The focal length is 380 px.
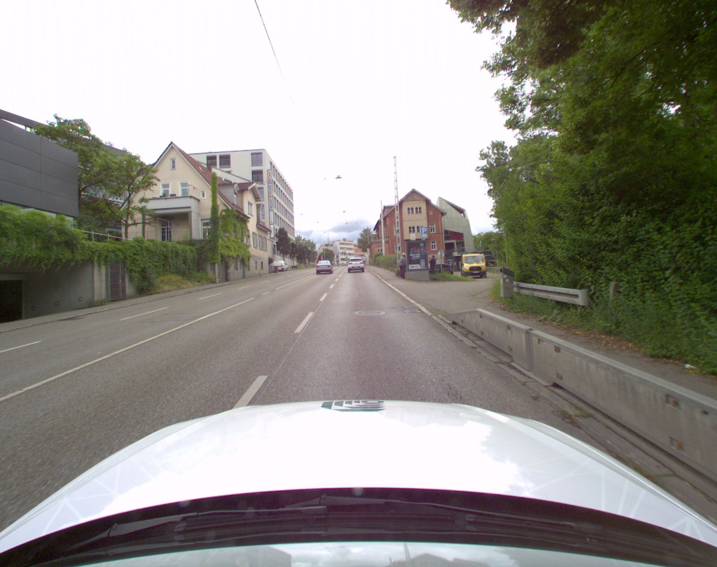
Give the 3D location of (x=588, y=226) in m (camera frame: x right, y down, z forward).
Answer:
(4.76, -1.18, 8.04)

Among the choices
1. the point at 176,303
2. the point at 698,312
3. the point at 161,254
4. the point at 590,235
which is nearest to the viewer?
the point at 698,312

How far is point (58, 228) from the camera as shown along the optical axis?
16199 millimetres

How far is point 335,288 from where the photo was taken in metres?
19.7

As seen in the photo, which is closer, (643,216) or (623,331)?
(623,331)

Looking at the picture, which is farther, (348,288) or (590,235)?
(348,288)

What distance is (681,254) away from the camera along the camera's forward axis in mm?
6197

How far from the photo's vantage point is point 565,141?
6274 millimetres

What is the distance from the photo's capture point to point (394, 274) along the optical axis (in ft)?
98.6

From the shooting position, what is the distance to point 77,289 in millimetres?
18768

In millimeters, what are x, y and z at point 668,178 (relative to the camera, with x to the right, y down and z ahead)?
(6395, -2156, 7972)

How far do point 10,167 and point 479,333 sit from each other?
25.2 m

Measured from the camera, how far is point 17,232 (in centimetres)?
1530

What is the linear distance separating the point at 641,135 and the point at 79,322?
608 inches

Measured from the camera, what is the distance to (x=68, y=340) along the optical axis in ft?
27.4

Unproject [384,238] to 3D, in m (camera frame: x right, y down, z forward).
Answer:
(4.87, -8.62, 72.90)

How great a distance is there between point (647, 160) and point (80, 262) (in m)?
21.7

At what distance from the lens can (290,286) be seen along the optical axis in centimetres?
2173

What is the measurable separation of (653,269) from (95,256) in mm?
22022

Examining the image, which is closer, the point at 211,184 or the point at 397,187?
the point at 397,187

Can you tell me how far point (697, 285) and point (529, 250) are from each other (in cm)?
458

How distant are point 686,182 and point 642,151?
1076mm

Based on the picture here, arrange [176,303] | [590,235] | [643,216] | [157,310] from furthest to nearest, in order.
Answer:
[176,303], [157,310], [590,235], [643,216]
